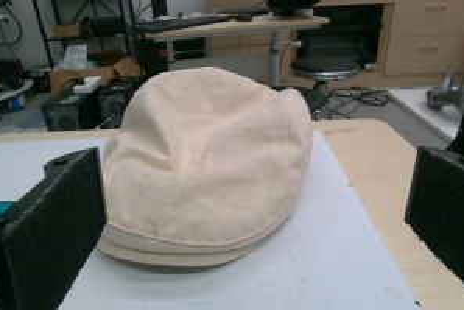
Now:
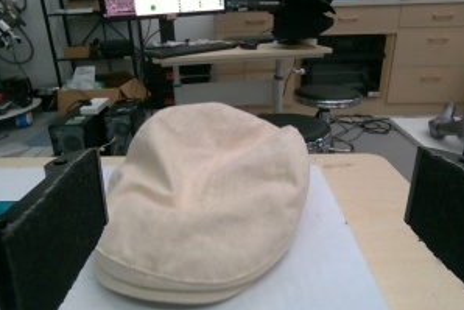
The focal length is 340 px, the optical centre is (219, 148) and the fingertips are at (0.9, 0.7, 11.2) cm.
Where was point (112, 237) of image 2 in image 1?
[110, 203]
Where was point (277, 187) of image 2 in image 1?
[280, 148]
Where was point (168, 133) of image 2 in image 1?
[164, 98]
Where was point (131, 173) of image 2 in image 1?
[127, 139]
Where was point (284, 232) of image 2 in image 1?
[287, 193]
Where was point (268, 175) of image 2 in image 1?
[269, 136]
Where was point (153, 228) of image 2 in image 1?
[152, 192]
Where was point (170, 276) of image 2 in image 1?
[172, 239]
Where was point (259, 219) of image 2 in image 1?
[262, 180]
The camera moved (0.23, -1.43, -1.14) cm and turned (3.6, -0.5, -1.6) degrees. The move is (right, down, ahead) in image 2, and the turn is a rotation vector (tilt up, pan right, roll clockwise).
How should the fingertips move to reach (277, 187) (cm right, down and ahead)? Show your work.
In image 1: (280, 148)
Lens distortion: small
Corrected for the turn = (280, 148) rotated by (-3.6, 0.5, 1.6) degrees = (283, 171)
Shift in y = 171 - 187 = -16 px
Pixels from centre = 171 - 148 = 23 px
Depth = (focal length · move down - pixels from centre · move ahead) / shift = (340 · (-1.43) - 23 · (-1.14)) / (-16) = (-486.2 - (-26.22)) / (-16) = -459.98 / (-16) = 28.7 cm
Right of the camera = (x - centre x) · depth / focal length = (277 - 219) · 28.7 / 340 = 4.9 cm
Down from the camera = (y - centre y) · depth / focal length = (187 - 148) · 28.7 / 340 = 3.3 cm
Offset = (right, down, depth) - fingertips = (4.9, 3.3, 28.7) - (0.9, 0.7, 11.2) = (4.0, 2.6, 17.5) cm
Is that point where the fingertips would close? no
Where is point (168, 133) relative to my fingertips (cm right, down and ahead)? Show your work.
In image 1: (164, 98)
Lens distortion: small
Corrected for the turn = (164, 98) rotated by (-3.6, 0.5, 1.6) degrees = (169, 118)
Shift in y = 118 - 133 = -15 px
Pixels from centre = 118 - 148 = -30 px
Depth = (focal length · move down - pixels from centre · move ahead) / shift = (340 · (-1.43) - (-30) · (-1.14)) / (-15) = (-486.2 - 34.2) / (-15) = -520.4 / (-15) = 34.7 cm
Right of the camera = (x - centre x) · depth / focal length = (168 - 219) · 34.7 / 340 = -5.2 cm
Down from the camera = (y - centre y) · depth / focal length = (133 - 148) · 34.7 / 340 = -1.5 cm
Offset = (right, down, depth) - fingertips = (-5.2, -1.5, 34.7) - (0.9, 0.7, 11.2) = (-6.1, -2.2, 23.5) cm
Is that point where the fingertips would close? no
